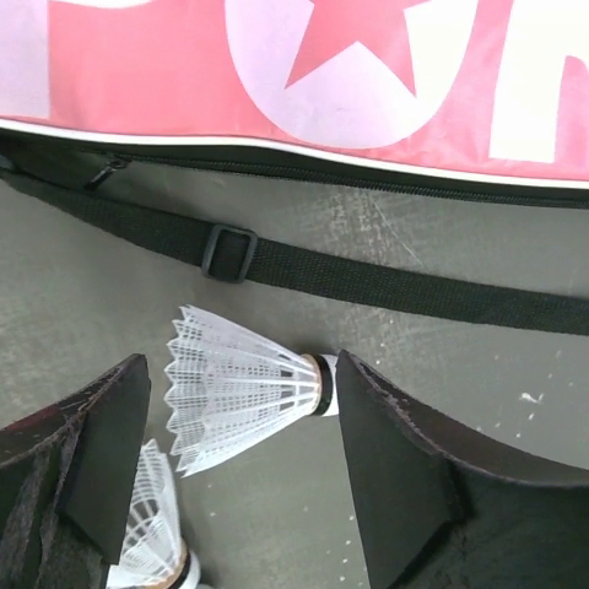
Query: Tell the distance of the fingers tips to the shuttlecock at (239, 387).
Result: 4.1 centimetres.
